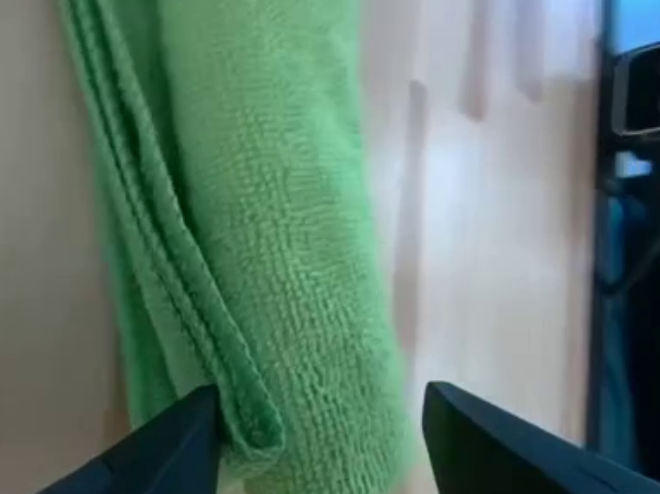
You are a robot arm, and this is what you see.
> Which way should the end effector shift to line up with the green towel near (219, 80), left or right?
Left.
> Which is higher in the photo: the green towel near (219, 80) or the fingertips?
The green towel near (219, 80).
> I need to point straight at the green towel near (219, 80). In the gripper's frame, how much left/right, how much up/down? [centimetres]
Left 2.1 cm; up 6.1 cm.
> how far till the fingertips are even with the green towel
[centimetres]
Approximately 3.3 cm.
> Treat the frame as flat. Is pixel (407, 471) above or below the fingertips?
Below.
